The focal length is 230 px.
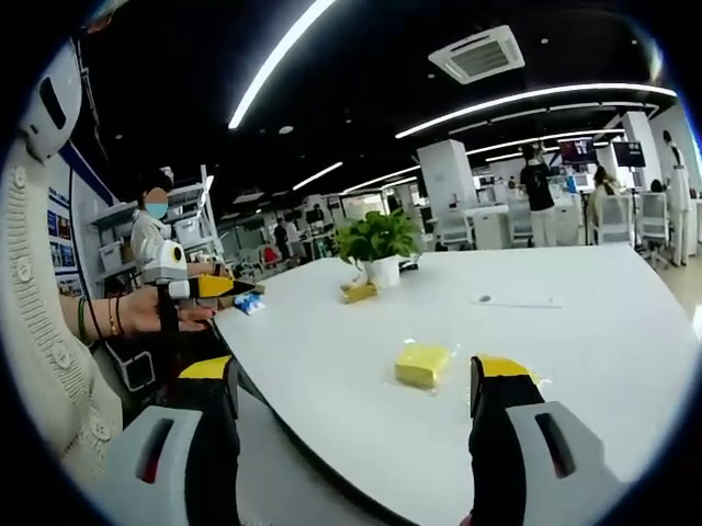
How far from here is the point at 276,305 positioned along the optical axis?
3.600 feet

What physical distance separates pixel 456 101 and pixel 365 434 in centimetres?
440.4

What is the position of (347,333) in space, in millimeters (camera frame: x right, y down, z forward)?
(-17, 222, 661)

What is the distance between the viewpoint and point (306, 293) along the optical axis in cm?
119.5

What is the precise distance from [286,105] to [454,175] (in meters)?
4.461

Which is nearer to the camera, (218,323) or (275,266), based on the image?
(218,323)

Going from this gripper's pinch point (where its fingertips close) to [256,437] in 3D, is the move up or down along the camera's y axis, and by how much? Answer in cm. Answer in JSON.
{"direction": "down", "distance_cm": 21.5}

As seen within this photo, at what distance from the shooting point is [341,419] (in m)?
0.333

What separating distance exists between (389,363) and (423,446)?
0.236 metres

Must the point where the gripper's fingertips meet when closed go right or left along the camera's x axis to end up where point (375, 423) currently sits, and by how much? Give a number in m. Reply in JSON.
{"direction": "right", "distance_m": 0.026}

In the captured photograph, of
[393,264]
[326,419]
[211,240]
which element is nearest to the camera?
[326,419]

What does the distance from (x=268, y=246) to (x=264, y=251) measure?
0.587 ft

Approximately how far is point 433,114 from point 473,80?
1.616 meters

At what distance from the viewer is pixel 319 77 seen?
2.132 meters

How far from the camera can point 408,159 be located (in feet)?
18.588

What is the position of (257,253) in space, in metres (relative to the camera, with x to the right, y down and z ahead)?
(-2.660, -0.145, 6.054)

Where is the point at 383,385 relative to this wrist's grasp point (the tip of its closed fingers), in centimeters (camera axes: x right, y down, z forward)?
(4.8, 19.3, 27.6)

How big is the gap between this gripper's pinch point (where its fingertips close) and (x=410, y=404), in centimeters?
29.7

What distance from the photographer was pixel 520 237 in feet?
8.816

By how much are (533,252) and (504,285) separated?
418 millimetres

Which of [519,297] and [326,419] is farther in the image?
[519,297]

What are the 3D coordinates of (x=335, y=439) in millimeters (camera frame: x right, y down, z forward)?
(-29, 291, 287)

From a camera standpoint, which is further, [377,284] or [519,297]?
[377,284]

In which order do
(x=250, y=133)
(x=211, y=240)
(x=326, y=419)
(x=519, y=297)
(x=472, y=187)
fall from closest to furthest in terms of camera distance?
(x=326, y=419) → (x=519, y=297) → (x=211, y=240) → (x=250, y=133) → (x=472, y=187)

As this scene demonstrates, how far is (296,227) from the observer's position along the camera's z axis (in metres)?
6.228

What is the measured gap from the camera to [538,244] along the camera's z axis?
223.4cm

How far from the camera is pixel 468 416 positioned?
26.2 cm
